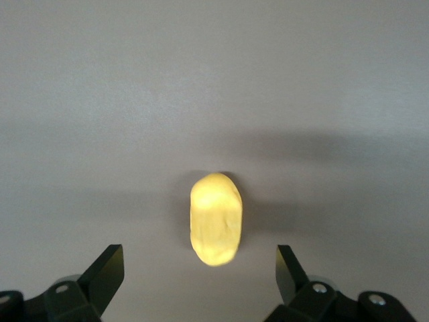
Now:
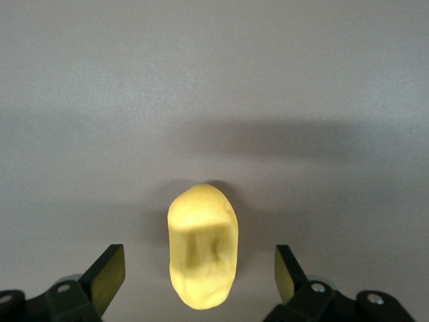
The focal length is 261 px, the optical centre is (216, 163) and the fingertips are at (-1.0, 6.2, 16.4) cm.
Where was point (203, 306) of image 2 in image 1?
[215, 262]
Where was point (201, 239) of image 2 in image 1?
[216, 211]
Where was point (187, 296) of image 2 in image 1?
[204, 254]
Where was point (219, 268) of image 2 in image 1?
[227, 233]
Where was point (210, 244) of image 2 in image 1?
[222, 216]
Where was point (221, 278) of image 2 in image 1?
[229, 240]
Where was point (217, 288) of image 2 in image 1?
[226, 248]
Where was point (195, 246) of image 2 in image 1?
[210, 217]
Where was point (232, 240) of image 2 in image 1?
[239, 213]
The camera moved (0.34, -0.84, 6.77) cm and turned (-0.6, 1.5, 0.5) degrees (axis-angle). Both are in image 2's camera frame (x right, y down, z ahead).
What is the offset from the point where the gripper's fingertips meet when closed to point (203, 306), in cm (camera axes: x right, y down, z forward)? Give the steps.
Same point in image 1: (215, 262)
Lens distortion: small
Corrected for the turn = (215, 262) rotated by (0.6, -1.5, -0.5) degrees = (209, 259)
Shift in y = 259 − 306 = -47 px
Pixels from centre = 259 − 163 = 96 px
Depth = (focal length × move down − pixels from centre × move ahead) ÷ shift = (261 × (-0.84) − 96 × 6.77) ÷ (-47) = (-219.24 − 649.92) ÷ (-47) = -869.16 ÷ (-47) = 18.5 cm
Right of the camera = (x − centre x) × depth ÷ focal length = (203 − 216) × 18.5 ÷ 261 = -0.9 cm
Down from the camera = (y − centre y) × depth ÷ focal length = (306 − 163) × 18.5 ÷ 261 = 10.1 cm
From the fingertips = (right, down, depth) − fingertips = (-0.9, 10.1, 18.5) − (-1.0, 6.2, 16.4) = (0.1, 3.9, 2.1) cm
Would closing now pinch that exact spot? no
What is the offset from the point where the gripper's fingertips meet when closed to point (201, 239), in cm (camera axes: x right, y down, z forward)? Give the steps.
Same point in image 1: (216, 211)
Lens distortion: small
Corrected for the turn = (216, 211) rotated by (0.6, -1.5, -0.5) degrees = (210, 208)
Shift in y = 208 − 239 = -31 px
Pixels from centre = 208 − 163 = 45 px
Depth = (focal length × move down − pixels from centre × move ahead) ÷ shift = (261 × (-0.84) − 45 × 6.77) ÷ (-31) = (-219.24 − 304.65) ÷ (-31) = -523.89 ÷ (-31) = 16.9 cm
Right of the camera = (x − centre x) × depth ÷ focal length = (201 − 216) × 16.9 ÷ 261 = -1.0 cm
Down from the camera = (y − centre y) × depth ÷ focal length = (239 − 163) × 16.9 ÷ 261 = 4.9 cm
From the fingertips = (right, down, depth) − fingertips = (-1.0, 4.9, 16.9) − (-1.0, 6.2, 16.4) = (0.0, -1.3, 0.5) cm
Would closing now pinch that exact spot? maybe
